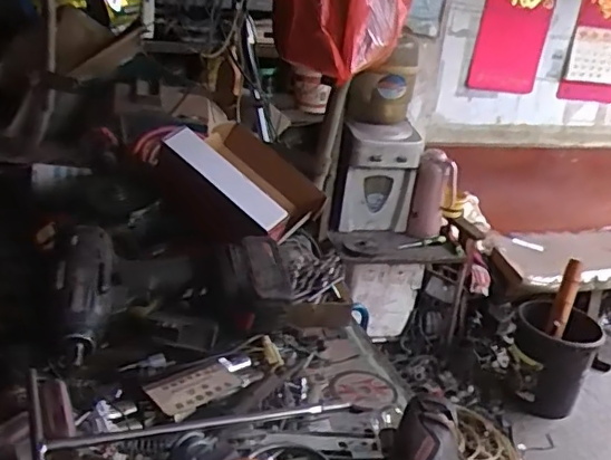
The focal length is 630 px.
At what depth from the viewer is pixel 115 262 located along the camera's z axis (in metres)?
0.736

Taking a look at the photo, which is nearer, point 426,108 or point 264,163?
point 264,163

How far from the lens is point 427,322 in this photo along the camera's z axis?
2.483 meters

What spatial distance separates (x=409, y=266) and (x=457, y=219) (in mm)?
473

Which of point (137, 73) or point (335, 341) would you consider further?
point (137, 73)

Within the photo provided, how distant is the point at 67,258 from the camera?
28.05 inches

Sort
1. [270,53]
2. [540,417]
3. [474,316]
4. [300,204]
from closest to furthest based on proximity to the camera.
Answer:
[300,204], [270,53], [540,417], [474,316]

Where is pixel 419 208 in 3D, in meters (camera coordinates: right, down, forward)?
(0.452, -0.086, 2.478)

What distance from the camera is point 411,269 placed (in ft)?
7.932

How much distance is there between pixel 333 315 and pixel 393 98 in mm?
2044

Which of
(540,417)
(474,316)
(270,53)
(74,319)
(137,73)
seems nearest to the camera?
(74,319)

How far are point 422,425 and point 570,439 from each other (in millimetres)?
1997

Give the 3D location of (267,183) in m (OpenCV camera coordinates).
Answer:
(-0.064, -0.077, 1.041)

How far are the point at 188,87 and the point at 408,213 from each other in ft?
3.895

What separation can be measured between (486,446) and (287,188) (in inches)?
59.91

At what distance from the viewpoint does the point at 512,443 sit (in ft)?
7.258

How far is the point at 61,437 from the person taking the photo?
0.540 m

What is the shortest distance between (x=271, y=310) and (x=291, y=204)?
12.09 inches

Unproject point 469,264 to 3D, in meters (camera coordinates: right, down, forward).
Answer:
(0.653, 0.135, 2.489)

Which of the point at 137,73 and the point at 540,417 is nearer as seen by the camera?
the point at 137,73

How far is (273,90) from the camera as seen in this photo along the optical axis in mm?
2317

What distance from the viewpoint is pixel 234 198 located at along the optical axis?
878mm

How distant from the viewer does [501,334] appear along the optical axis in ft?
8.910
